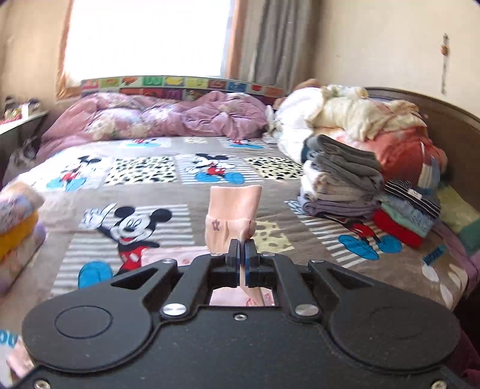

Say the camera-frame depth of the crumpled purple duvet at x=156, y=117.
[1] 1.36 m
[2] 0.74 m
[1] 1.36 m
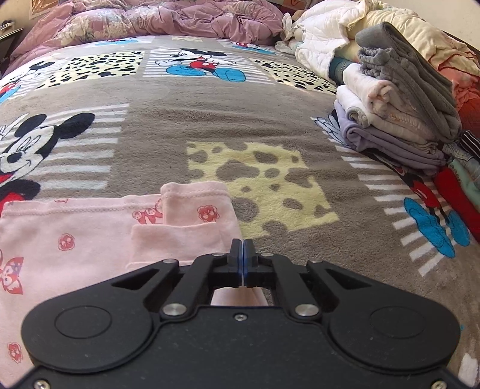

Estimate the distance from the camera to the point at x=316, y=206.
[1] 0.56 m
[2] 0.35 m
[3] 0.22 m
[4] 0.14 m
[3] 0.22 m
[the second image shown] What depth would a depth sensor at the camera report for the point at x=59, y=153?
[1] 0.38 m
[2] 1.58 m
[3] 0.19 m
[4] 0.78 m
[3] 0.19 m
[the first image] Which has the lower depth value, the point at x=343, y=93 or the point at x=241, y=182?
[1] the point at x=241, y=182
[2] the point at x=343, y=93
[1] the point at x=241, y=182
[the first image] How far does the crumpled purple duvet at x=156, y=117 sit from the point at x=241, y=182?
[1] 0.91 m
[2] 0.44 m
[1] 0.91 m
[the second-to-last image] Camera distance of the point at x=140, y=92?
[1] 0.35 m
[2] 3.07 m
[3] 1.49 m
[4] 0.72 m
[3] 1.49 m
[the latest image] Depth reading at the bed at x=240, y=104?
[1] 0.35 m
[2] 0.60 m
[1] 0.35 m
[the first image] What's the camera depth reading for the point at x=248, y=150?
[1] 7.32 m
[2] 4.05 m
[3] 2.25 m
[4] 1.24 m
[4] 1.24 m
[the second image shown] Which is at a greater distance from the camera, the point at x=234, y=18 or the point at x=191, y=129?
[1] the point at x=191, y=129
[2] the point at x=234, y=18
[2] the point at x=234, y=18
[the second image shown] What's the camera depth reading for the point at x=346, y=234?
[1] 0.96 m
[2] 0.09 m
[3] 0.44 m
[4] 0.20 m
[4] 0.20 m
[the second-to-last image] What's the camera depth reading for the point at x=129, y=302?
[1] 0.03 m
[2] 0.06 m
[2] 0.06 m
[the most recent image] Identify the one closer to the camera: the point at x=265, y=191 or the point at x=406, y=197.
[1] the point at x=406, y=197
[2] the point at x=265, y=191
[2] the point at x=265, y=191
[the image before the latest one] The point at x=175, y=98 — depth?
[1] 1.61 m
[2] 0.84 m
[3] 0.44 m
[1] 1.61 m
